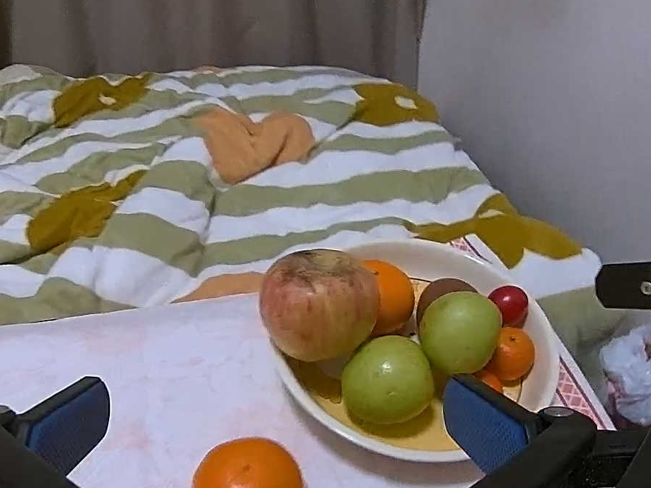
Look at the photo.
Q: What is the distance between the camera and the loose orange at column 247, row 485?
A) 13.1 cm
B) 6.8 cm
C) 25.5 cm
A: C
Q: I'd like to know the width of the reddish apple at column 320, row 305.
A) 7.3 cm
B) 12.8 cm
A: A
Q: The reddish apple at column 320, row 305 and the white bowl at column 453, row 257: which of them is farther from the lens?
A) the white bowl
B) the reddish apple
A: A
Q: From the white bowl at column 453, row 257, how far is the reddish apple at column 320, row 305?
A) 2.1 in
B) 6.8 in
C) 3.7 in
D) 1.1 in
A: B
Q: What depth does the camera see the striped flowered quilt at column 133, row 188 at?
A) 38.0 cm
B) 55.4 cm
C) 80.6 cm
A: C
